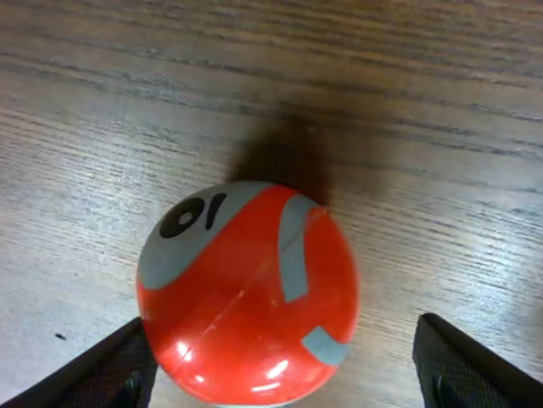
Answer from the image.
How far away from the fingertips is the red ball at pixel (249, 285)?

0.022 m

